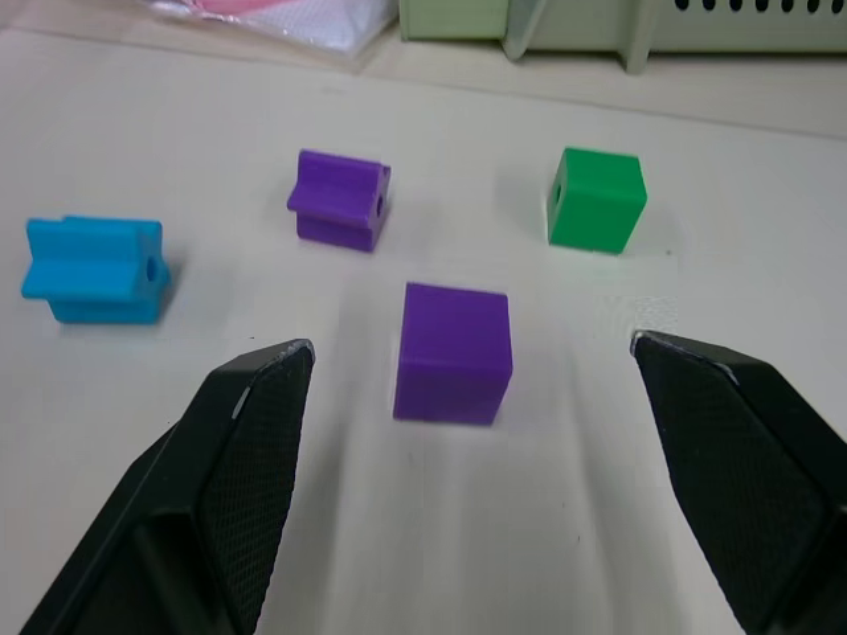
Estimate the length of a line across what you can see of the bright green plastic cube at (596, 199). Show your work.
Physical span ≈ 3.7 cm
Edges: (589, 250), (604, 153)
Span in the image = √((604 - 589)² + (250 - 153)²) = 98 px
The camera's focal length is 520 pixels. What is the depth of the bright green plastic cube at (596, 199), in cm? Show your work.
Distance = focal length × physical span / span in the image = 520 × 3.7 / 98 = 19.6 cm
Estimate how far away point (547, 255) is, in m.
0.202
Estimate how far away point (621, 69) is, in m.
0.308
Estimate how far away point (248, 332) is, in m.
0.166
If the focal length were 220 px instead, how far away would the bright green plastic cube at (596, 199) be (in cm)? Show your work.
Distance = focal length × physical span / span in the image = 220 × 3.7 / 98 = 8.3 cm
